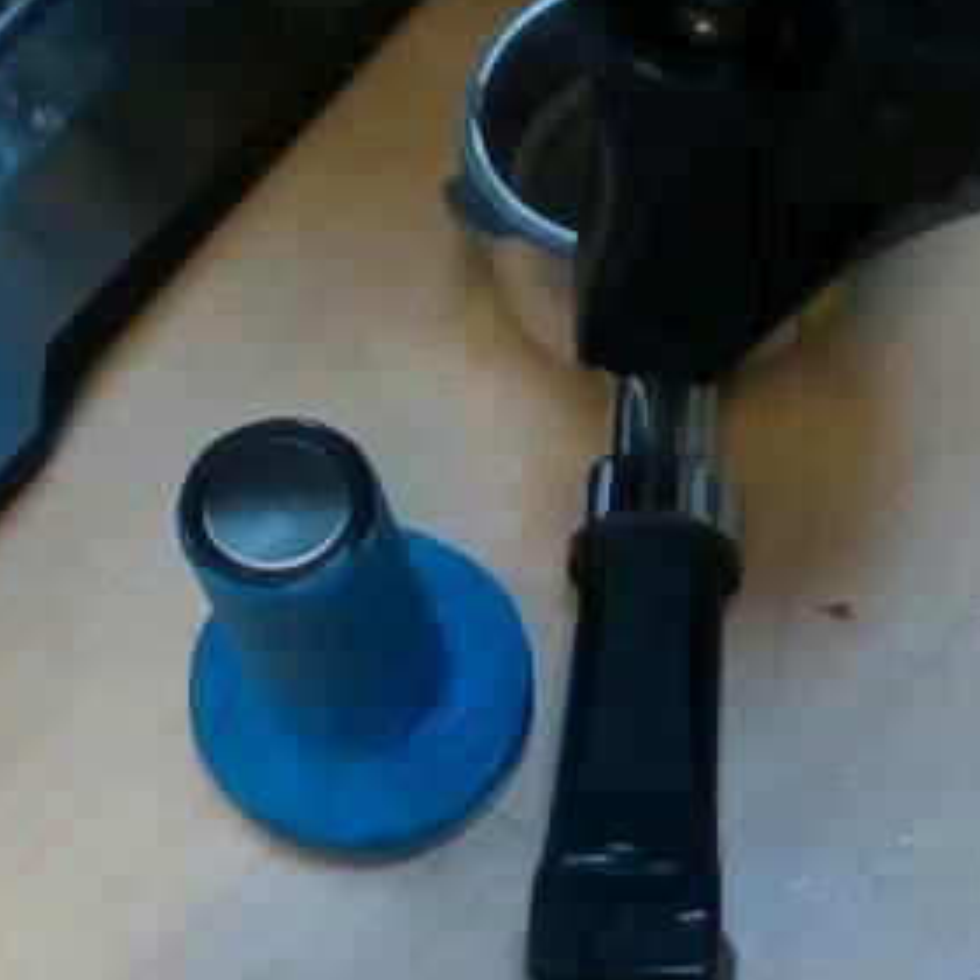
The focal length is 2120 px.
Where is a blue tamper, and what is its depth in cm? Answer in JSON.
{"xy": [358, 663], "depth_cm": 27.7}
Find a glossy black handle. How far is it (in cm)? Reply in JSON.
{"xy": [624, 925], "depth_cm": 28.1}
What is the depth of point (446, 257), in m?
0.354
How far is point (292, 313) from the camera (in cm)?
35.1
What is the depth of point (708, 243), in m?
0.251
